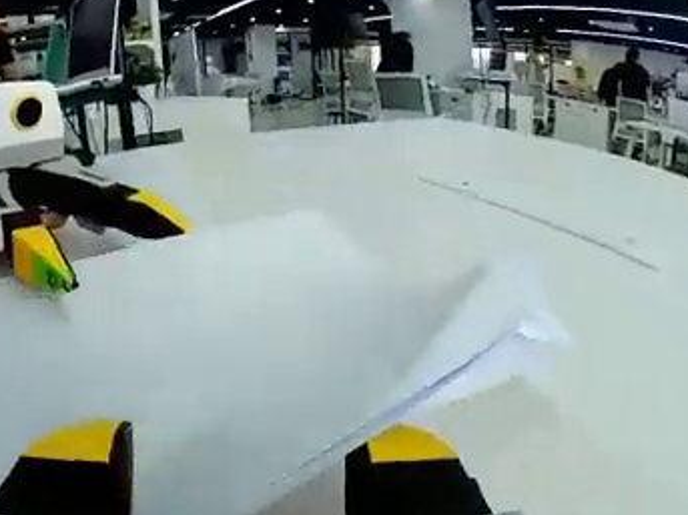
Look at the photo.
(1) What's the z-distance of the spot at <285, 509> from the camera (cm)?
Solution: roughly 10.9 centimetres
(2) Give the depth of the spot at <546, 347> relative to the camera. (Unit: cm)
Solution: roughly 17.6 centimetres
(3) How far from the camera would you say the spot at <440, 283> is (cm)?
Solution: roughly 24.1 centimetres
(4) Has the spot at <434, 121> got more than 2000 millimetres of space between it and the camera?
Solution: no
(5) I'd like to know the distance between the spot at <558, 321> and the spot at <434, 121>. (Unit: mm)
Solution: roughly 950 millimetres
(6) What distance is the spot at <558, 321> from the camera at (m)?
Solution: roughly 0.194 metres
